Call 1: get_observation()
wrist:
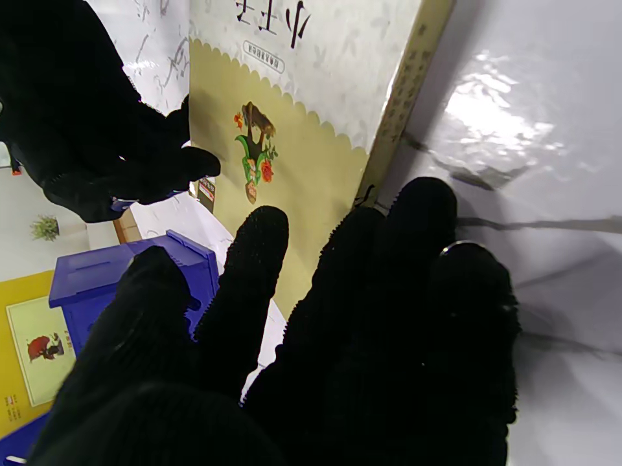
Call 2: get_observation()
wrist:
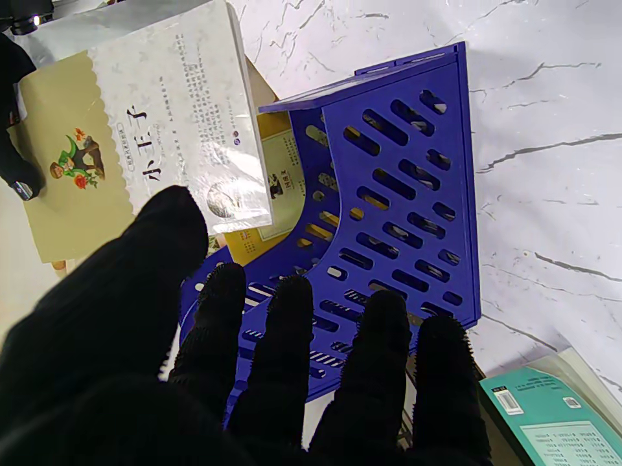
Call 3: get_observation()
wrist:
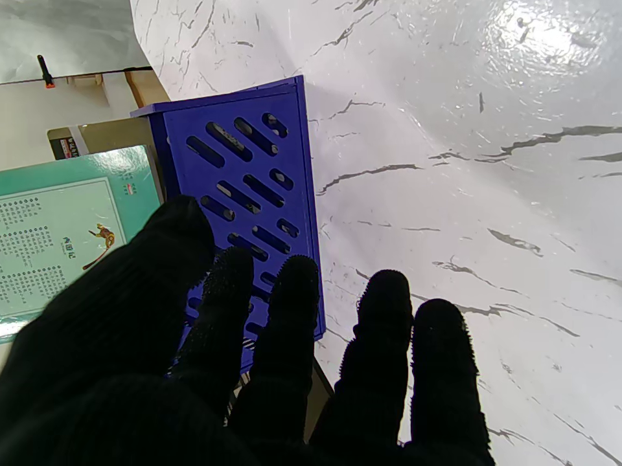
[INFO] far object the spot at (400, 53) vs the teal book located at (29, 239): the teal book located at (29, 239)
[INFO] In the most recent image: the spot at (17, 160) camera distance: 77.0 cm
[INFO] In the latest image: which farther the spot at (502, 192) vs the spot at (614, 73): the spot at (502, 192)
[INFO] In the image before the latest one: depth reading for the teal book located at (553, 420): 32.2 cm
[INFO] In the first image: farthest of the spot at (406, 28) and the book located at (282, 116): the book located at (282, 116)
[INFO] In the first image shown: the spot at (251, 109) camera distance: 16.1 cm
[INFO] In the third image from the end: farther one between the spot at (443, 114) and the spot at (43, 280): the spot at (43, 280)
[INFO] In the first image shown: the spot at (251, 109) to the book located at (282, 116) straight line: 2.5 cm
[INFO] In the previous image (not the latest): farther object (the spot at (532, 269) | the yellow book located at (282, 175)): the yellow book located at (282, 175)
